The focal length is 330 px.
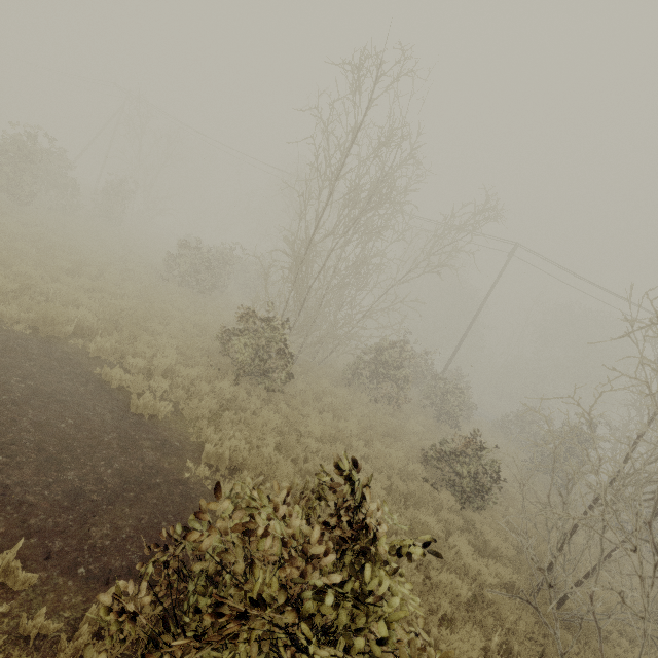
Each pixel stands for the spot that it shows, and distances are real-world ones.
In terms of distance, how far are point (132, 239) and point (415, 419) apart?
2216 centimetres

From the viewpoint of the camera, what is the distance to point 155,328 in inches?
410

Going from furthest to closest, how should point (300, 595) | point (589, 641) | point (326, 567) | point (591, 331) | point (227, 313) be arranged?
1. point (591, 331)
2. point (227, 313)
3. point (589, 641)
4. point (326, 567)
5. point (300, 595)

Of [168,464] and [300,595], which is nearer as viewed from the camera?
[300,595]

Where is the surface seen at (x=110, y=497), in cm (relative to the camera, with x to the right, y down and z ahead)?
(-309, 238, 466)

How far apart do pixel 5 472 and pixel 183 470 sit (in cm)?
234

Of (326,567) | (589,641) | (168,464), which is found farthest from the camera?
(589,641)

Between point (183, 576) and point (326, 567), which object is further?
point (183, 576)

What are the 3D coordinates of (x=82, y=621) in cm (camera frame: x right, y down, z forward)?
(-235, 279, 314)

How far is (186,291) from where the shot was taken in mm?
16625

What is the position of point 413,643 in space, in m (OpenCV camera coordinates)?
(0.45, 1.65, 1.73)

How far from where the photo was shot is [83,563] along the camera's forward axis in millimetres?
3729

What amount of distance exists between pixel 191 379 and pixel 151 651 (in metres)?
6.62

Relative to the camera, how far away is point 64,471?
468 centimetres

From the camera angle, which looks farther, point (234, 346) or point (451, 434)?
point (451, 434)

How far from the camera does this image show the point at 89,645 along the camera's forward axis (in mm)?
2199

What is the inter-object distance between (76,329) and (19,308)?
1217 millimetres

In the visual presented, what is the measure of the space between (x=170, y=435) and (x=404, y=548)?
5.67m

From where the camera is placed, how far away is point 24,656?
2850 mm

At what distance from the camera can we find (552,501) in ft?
44.5
